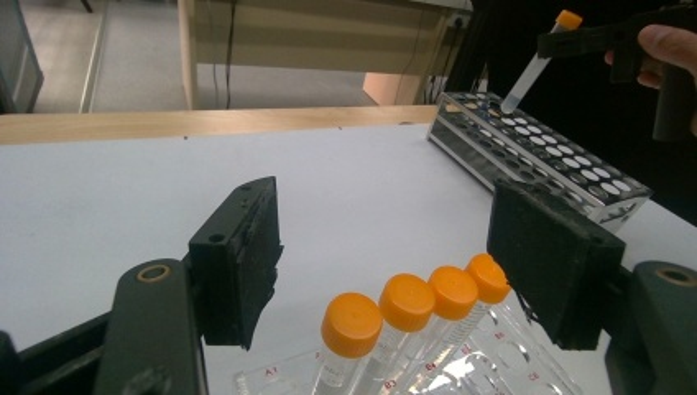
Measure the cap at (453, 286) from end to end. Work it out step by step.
Actual size ≈ 2.1 cm
Endpoints: (450, 266), (458, 318)
Apparent size = √((458 - 450)² + (318 - 266)²) = 53 px
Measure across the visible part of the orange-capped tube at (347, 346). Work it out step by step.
Actual size ≈ 1.7 cm
Endpoints: (322, 339), (368, 353)
Apparent size = √((368 - 322)² + (353 - 339)²) = 48 px
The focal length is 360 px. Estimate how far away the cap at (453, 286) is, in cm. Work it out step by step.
Distance = focal length · actual size / apparent size = 360 · 2.1 / 53 = 14.3 cm
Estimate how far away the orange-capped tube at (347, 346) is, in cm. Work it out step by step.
Distance = focal length · actual size / apparent size = 360 · 1.7 / 48 = 12.8 cm
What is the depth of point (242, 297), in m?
0.075
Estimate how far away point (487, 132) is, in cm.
43.9
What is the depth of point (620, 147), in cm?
108.3
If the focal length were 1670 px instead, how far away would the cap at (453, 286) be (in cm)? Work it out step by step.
Distance = focal length · actual size / apparent size = 1670 · 2.1 / 53 = 66.2 cm
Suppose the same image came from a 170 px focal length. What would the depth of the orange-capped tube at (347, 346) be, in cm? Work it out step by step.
Distance = focal length · actual size / apparent size = 170 · 1.7 / 48 = 6.0 cm
